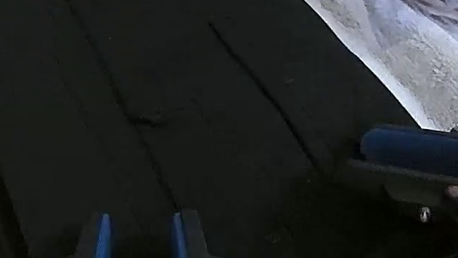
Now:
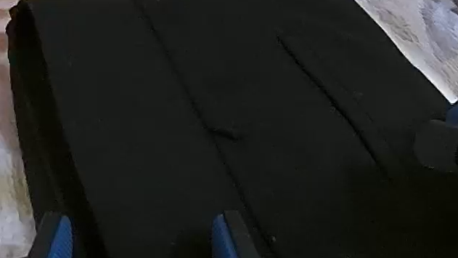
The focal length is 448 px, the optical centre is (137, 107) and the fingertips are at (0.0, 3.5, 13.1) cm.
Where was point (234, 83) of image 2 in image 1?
[159, 70]
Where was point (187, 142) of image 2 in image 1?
[107, 129]
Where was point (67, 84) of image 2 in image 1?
out of view
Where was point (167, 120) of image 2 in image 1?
[88, 107]
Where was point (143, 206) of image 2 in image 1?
[61, 192]
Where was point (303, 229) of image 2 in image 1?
[225, 214]
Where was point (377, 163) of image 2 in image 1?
[307, 153]
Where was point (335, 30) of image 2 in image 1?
[270, 18]
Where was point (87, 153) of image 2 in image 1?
[7, 141]
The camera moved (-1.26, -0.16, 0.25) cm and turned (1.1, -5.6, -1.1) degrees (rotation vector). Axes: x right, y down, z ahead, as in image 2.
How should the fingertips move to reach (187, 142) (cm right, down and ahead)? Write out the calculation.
In image 1: (107, 129)
Lens distortion: small
With the camera's turn undone = (107, 129) rotated by (-1.1, 5.6, 1.1) degrees = (150, 137)
Shift in x = 150 - 187 = -37 px
Pixels from centre = 150 - 137 = 13 px
Depth = (focal length * move right - pixels from centre * move ahead) / shift = (448 * (-1.26) - 13 * 0.25) / (-37) = (-564.48 - 3.25) / (-37) = -567.73 / (-37) = 15.3 cm
Right of the camera = (x - centre x) * depth / focal length = (187 - 137) * 15.3 / 448 = 1.7 cm
Down from the camera = (y - centre y) * depth / focal length = (142 - 107) * 15.3 / 448 = 1.2 cm
Offset = (right, down, depth) - fingertips = (1.7, 1.2, 15.3) - (0.0, 3.5, 13.1) = (1.7, -2.3, 2.2) cm
Would closing now pinch that exact spot? no
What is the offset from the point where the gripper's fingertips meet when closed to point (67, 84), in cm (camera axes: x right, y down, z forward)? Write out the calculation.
In image 1: out of view, so can't triangulate
Depth by eye ~ 15.3 cm
Right of the camera = (x - centre x) * depth / focal length = (67 - 137) * 15.3 / 448 = -2.4 cm
Down from the camera = (y - centre y) * depth / focal length = (84 - 107) * 15.3 / 448 = -0.8 cm
Offset = (right, down, depth) - fingertips = (-2.4, -0.8, 15.3) - (0.0, 3.5, 13.1) = (-2.4, -4.3, 2.2) cm
Would closing now pinch that exact spot? no
